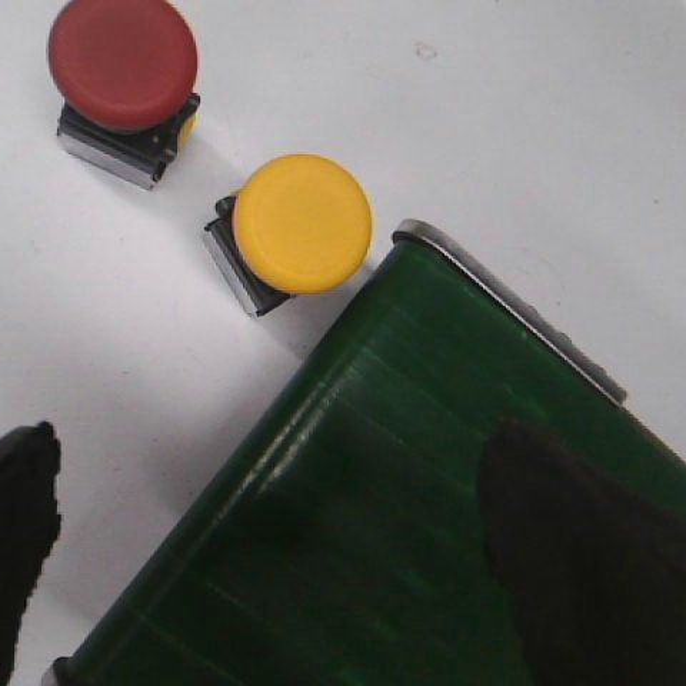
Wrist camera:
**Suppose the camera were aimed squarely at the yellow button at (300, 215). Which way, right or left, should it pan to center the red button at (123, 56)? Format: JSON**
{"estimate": "left"}

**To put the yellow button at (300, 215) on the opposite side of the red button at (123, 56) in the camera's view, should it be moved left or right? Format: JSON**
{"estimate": "left"}

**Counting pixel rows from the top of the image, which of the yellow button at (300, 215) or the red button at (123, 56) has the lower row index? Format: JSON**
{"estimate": "the red button"}

